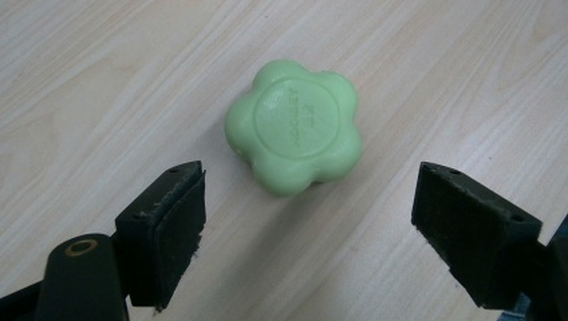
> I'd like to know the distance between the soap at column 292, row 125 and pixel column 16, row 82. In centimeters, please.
16.7
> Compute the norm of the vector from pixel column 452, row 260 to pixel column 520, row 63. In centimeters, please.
15.8
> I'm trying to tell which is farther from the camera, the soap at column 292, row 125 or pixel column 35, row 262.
pixel column 35, row 262
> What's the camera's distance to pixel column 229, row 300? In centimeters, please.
14.7
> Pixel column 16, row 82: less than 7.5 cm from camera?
No.
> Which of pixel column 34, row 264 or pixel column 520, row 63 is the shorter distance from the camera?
pixel column 34, row 264
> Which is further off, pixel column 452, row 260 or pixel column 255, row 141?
pixel column 255, row 141
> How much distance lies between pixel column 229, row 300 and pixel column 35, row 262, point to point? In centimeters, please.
10.2
